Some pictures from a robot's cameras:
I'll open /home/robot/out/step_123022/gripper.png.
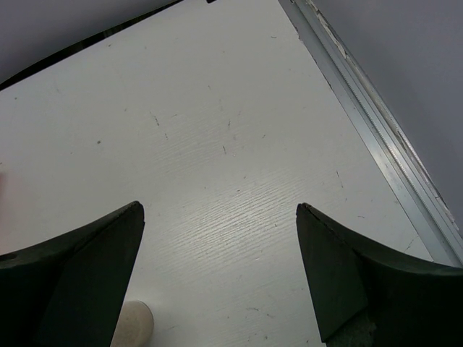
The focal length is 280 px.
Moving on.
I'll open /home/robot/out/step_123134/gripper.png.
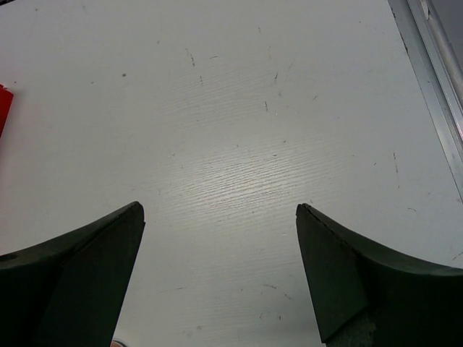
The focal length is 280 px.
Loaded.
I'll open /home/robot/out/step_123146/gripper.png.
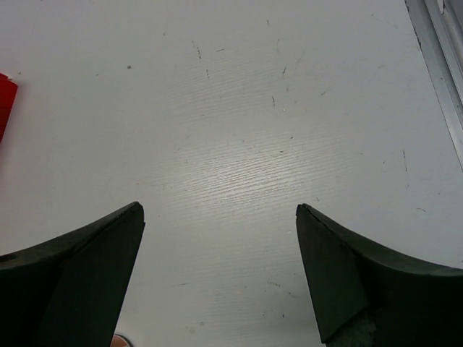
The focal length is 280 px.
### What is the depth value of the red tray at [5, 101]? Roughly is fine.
45 centimeters

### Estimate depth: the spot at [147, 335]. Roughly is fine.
36 centimeters

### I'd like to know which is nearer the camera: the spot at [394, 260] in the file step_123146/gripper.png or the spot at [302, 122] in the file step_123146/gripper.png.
the spot at [394, 260] in the file step_123146/gripper.png

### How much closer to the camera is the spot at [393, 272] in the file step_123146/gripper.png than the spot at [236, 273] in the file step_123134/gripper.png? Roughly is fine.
29 centimeters

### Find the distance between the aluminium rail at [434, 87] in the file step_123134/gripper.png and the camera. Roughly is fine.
35 centimeters

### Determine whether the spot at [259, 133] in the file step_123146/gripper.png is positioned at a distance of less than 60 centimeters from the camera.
yes

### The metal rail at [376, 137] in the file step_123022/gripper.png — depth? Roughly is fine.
41 centimeters

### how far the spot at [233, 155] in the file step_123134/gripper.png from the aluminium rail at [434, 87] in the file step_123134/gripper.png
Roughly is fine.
27 centimeters

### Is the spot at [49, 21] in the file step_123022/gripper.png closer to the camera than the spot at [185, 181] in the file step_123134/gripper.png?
no

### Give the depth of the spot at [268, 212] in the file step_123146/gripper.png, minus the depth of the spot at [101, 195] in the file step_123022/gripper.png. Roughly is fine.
-11 centimeters

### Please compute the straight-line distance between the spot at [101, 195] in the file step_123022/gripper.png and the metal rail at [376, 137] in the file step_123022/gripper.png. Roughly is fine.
44 centimeters

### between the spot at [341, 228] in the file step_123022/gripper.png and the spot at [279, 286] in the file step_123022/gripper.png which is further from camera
the spot at [279, 286] in the file step_123022/gripper.png

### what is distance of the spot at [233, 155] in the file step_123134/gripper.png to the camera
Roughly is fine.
38 centimeters

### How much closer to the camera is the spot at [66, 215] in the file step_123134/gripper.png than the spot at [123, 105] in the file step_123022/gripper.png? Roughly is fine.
9 centimeters

